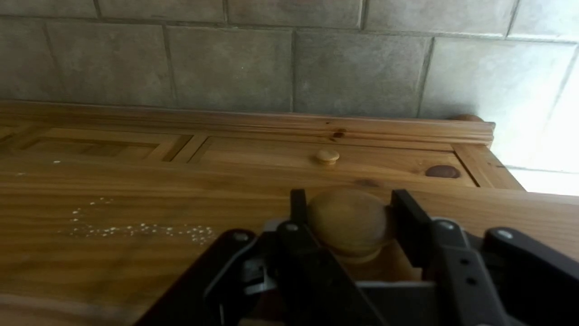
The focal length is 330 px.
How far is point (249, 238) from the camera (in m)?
0.118
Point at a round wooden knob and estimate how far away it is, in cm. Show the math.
Pixel: (326, 156)
Edge pixels: (315, 156), (339, 156)
Size in pixels = 339 − 315 = 24 px
Physical size ≈ 4.5 cm
Depth = focal length × physical size ÷ size in pixels = 330 × 4.5 ÷ 24 = 61.9 cm
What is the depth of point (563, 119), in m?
0.791
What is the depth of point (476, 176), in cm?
60.9
